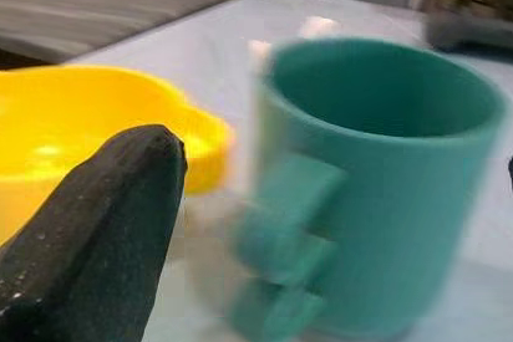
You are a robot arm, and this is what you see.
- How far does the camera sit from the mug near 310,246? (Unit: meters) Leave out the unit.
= 0.146
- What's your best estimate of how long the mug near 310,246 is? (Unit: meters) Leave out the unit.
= 0.113
